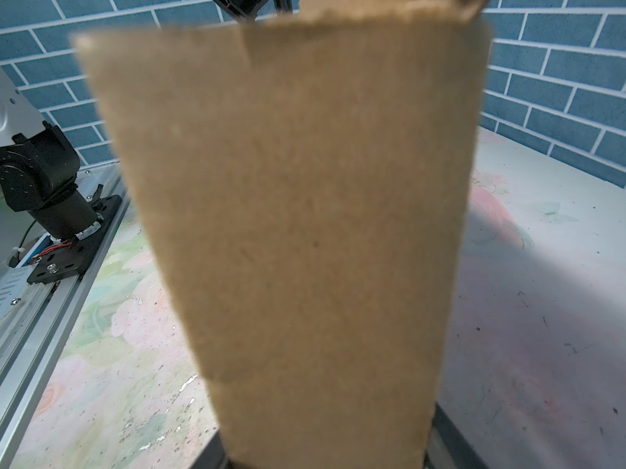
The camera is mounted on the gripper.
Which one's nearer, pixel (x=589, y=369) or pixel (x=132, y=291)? Pixel (x=589, y=369).
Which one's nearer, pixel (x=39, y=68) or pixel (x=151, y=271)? Pixel (x=151, y=271).
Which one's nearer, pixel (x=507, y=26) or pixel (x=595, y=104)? Pixel (x=595, y=104).
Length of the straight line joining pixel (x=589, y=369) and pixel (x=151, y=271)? ~47.7 cm.
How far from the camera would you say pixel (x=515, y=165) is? ~41.4 cm.
